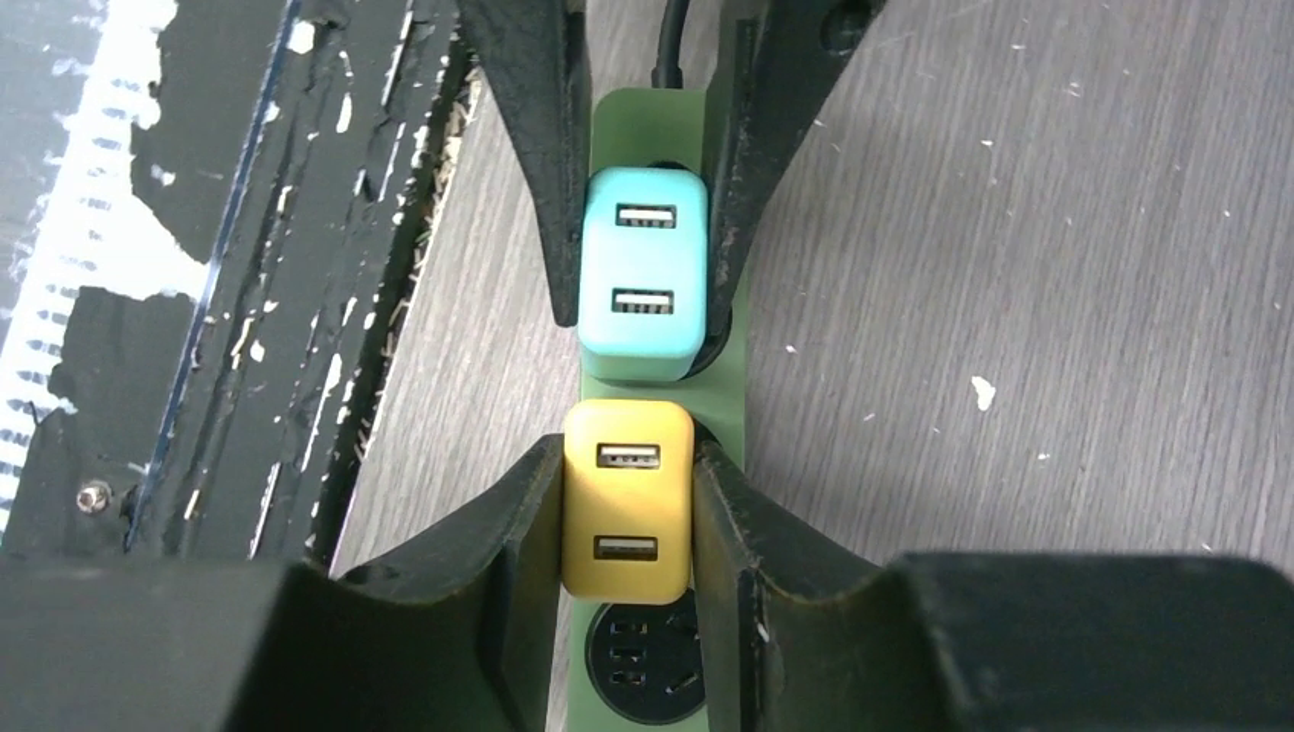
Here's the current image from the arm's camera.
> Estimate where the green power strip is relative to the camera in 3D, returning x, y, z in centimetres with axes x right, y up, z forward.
(0.3, 7.3, 18.9)
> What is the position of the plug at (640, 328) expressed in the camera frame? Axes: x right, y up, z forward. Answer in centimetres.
(0.0, 0.9, 13.1)
